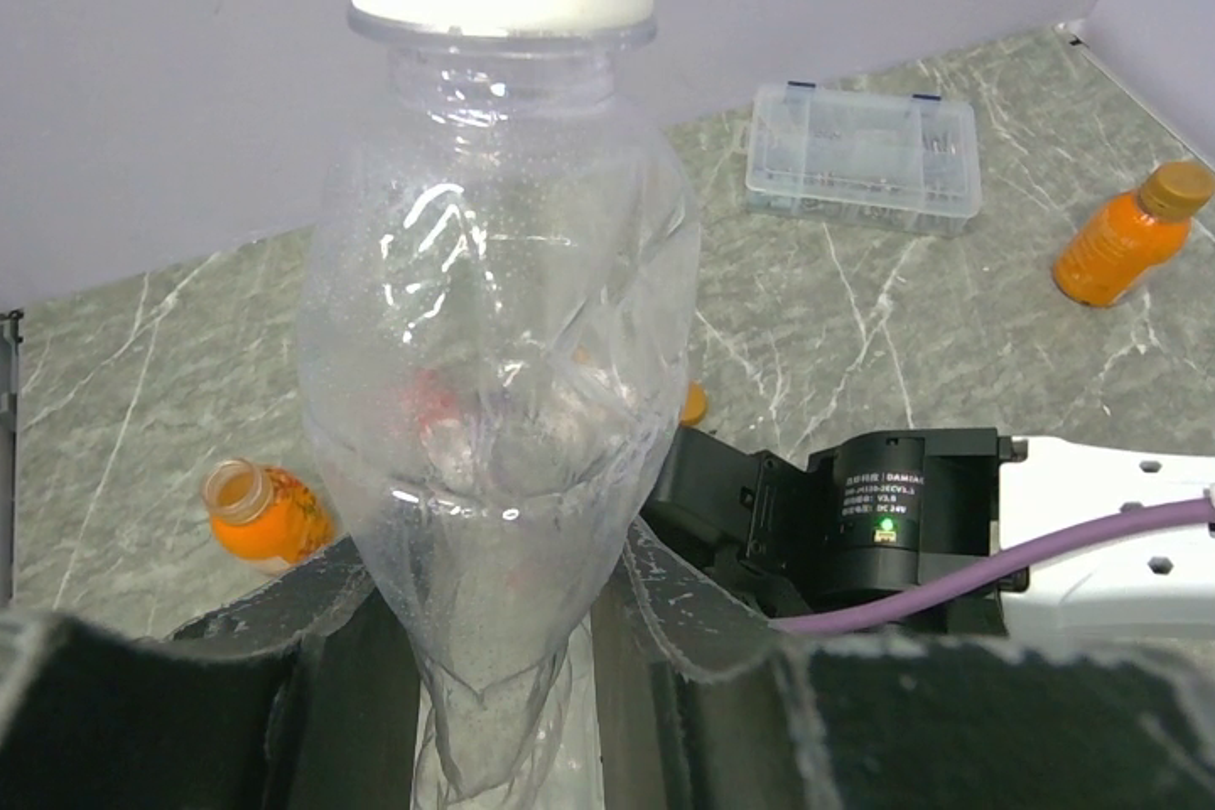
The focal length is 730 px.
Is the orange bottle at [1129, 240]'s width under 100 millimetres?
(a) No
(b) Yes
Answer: (b) Yes
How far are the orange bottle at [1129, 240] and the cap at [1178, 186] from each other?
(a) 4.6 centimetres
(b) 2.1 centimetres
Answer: (a) 4.6 centimetres
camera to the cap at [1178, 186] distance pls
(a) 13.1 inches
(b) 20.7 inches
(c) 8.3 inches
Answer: (b) 20.7 inches
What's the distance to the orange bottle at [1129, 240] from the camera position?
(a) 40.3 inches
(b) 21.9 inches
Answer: (b) 21.9 inches
